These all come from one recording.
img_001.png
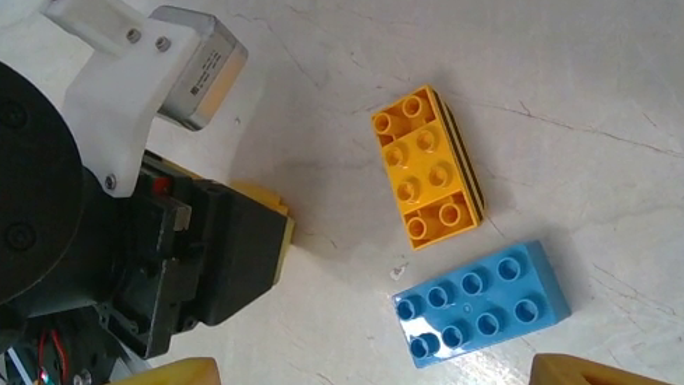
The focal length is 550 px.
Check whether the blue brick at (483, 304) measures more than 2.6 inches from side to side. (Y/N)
N
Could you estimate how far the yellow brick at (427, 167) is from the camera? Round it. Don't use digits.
Nine inches
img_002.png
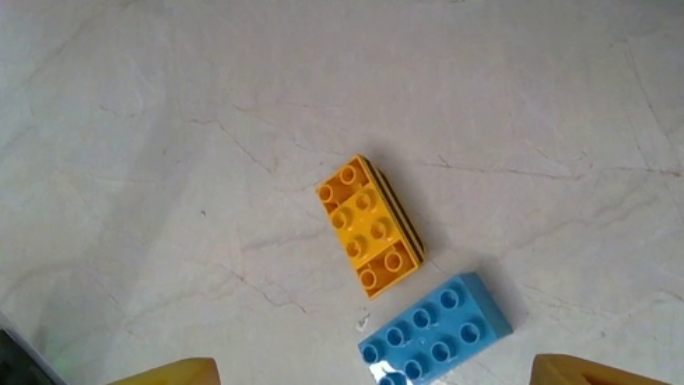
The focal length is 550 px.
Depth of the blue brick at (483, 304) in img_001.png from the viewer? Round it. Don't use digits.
Eight inches
